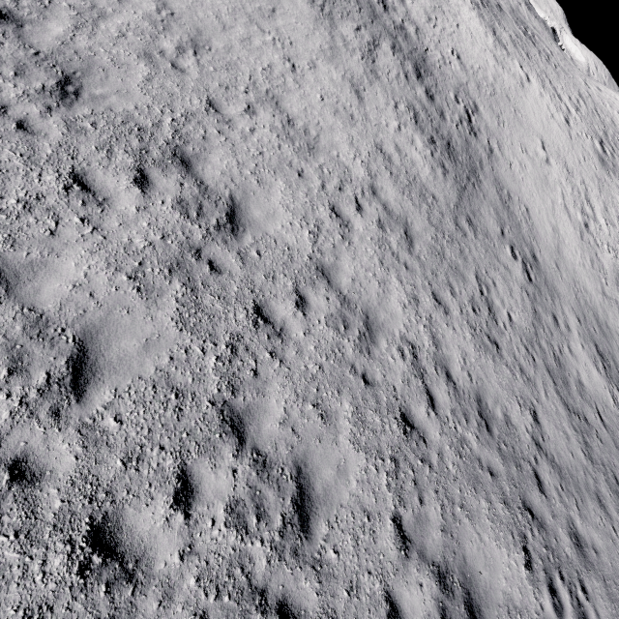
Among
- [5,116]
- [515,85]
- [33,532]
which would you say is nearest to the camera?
[33,532]

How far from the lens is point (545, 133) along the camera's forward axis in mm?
21406

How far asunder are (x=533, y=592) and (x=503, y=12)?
136 feet

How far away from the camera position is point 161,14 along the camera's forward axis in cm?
835

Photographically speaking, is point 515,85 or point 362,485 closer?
point 362,485

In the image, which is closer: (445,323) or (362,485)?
(362,485)

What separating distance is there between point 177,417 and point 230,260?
3234mm

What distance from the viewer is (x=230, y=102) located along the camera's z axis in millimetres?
8414

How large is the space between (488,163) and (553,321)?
322 inches

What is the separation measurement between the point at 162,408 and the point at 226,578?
257 centimetres

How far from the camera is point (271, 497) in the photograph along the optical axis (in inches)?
200

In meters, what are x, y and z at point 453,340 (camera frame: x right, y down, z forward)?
(4.24, 0.93, 9.14)

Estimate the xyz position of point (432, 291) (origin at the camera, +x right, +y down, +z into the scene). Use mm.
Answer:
(3823, -555, 9594)

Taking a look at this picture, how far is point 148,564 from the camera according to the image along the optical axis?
4059mm

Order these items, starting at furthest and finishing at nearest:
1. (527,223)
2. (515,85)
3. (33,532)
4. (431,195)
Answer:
(515,85) > (527,223) > (431,195) > (33,532)

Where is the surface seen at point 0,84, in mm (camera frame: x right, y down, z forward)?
(-5698, -4147, 5707)

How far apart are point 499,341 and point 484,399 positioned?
2.57m

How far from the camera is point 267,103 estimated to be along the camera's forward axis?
30.0 feet

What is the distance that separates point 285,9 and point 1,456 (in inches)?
591

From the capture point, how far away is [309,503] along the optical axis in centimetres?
533

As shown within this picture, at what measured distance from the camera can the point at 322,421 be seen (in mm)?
6070

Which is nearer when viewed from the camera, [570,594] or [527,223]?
[570,594]

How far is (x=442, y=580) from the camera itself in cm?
589
